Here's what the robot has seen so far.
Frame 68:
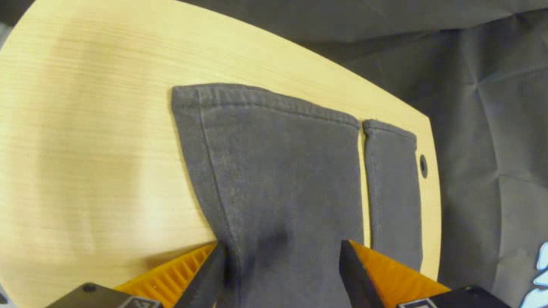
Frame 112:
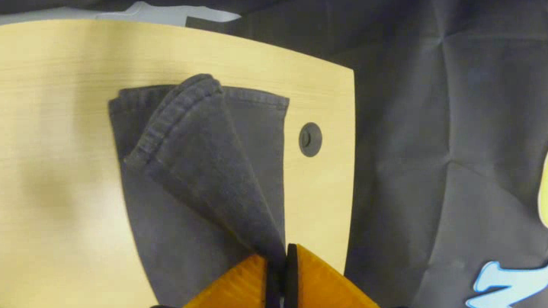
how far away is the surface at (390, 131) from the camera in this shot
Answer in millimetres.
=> 695 millimetres
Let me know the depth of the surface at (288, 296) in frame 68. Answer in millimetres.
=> 205 millimetres
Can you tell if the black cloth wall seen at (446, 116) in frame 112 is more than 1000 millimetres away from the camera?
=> Nope
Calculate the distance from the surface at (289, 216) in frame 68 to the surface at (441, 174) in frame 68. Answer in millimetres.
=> 857 millimetres
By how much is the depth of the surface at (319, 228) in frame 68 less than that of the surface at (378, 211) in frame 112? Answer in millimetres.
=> 448 millimetres
